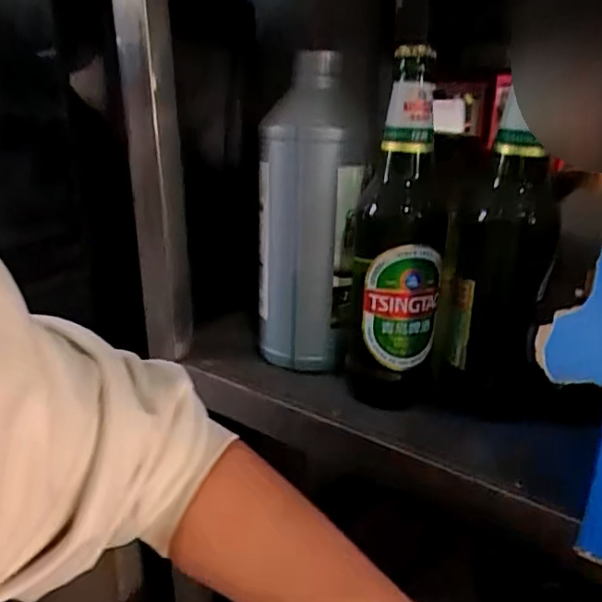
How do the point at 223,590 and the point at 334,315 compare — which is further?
the point at 334,315

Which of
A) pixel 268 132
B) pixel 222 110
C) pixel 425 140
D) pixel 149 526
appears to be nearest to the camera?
pixel 149 526

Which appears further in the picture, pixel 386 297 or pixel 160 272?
pixel 160 272

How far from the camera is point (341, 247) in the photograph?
1.600 ft

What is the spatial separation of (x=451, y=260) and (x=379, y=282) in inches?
2.49

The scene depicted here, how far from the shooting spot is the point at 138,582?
2.345 feet

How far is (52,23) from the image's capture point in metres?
0.51

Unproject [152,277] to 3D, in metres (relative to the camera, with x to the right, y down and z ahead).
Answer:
(-0.139, -0.022, 0.552)

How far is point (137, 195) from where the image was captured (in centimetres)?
50.4

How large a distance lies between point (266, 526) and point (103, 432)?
10.3 cm

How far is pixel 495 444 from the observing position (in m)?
0.42

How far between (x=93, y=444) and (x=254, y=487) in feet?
0.32

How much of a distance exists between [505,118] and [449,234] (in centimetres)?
8.8

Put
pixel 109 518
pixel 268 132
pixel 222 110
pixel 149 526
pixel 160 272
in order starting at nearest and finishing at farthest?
pixel 109 518, pixel 149 526, pixel 268 132, pixel 160 272, pixel 222 110

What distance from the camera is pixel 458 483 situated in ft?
1.29

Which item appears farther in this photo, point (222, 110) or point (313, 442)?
point (222, 110)

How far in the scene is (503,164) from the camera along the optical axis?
0.40 meters

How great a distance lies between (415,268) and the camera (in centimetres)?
42.4

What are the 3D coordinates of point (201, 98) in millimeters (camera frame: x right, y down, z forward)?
(-118, -242, 704)

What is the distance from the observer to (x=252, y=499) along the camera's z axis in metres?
0.34

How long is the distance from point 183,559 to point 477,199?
0.992ft

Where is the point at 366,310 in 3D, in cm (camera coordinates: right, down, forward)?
(4.9, 0.7, 44.5)

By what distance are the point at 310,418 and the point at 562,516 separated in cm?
18.7
